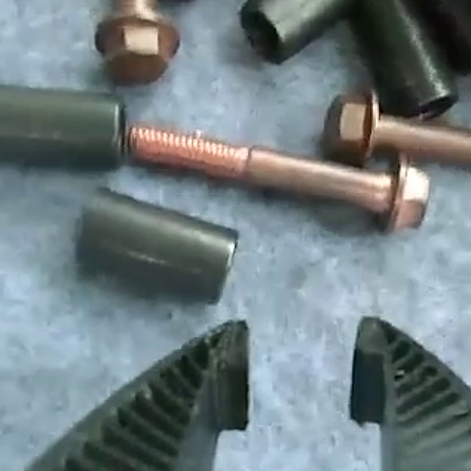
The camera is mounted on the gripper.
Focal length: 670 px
Q: Let me know the depth of the loose sleeve. (in inches)
A: 5.7in
Q: The loose sleeve length? (in inches)
A: 1.3in
Q: Would you mind estimating how wide the loose sleeve is? (in inches)
A: 0.8in
